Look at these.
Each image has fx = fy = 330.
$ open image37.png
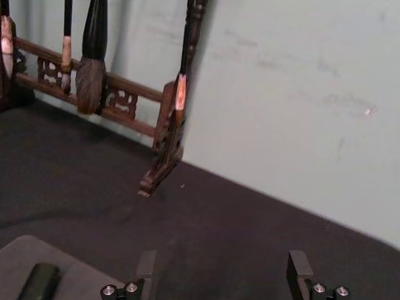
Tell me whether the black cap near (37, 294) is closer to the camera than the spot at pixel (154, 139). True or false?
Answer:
True
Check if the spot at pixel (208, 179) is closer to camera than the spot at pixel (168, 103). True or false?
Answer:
False
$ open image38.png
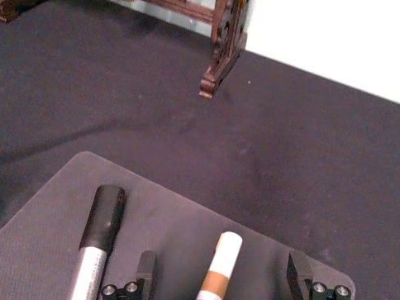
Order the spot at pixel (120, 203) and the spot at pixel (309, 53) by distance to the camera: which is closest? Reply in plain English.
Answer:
The spot at pixel (120, 203) is closer to the camera.
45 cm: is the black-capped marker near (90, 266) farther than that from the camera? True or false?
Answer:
False
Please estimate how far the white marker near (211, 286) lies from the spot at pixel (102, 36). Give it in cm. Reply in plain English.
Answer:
Estimated: 30.0 cm.
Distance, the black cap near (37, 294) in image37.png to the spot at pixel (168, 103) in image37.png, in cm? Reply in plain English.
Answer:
Approximately 21.7 cm.
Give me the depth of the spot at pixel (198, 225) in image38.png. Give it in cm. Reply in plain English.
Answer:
23.4 cm, roughly.
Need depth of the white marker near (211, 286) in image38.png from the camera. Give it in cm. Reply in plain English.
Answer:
19.3 cm.
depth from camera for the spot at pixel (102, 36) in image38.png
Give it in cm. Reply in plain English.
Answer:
37.2 cm from the camera.
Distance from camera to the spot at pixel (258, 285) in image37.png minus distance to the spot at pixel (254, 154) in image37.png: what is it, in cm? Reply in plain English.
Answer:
My estimate is -11.1 cm.
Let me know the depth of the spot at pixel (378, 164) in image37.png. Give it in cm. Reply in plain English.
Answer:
Maybe 36.0 cm.
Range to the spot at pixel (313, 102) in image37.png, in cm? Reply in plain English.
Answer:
It's roughly 36.1 cm from the lens.
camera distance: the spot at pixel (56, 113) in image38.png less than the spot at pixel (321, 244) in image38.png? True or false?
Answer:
False
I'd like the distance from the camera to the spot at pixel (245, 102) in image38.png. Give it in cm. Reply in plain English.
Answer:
Approximately 32.1 cm.
